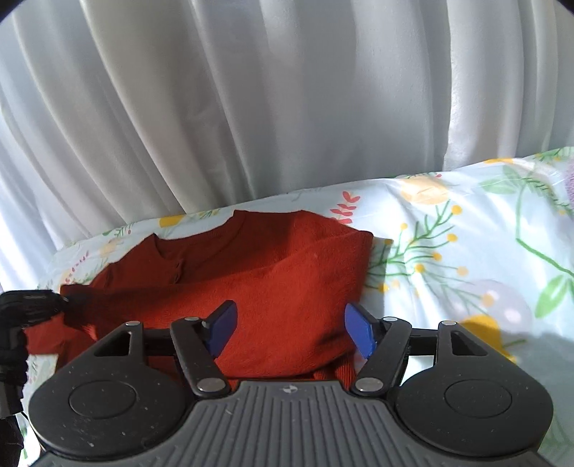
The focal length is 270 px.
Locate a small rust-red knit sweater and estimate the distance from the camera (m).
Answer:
(258, 266), 0.316 m

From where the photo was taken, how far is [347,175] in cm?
45.4

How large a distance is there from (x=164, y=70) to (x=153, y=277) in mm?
318

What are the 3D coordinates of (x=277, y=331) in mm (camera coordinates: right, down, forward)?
(-13, 82, 244)

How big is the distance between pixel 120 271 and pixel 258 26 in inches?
17.74

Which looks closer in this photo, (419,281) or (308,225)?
(419,281)

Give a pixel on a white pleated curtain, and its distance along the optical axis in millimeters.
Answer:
(250,107), 368 millimeters

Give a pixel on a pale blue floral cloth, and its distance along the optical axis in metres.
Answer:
[466,251], 0.247 metres

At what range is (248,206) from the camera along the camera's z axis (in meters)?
0.431

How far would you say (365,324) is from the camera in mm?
101

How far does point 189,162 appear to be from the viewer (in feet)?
1.424

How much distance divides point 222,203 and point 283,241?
9.13 inches

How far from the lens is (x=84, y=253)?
1.762 ft

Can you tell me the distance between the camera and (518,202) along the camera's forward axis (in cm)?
23.7

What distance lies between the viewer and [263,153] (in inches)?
17.01

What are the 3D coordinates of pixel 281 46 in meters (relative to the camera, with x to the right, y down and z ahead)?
(-0.014, -0.267, 0.293)

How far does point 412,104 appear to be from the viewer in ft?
1.099

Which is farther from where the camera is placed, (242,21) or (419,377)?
(242,21)

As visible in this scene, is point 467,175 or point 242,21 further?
point 467,175

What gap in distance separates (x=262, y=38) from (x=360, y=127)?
201 mm
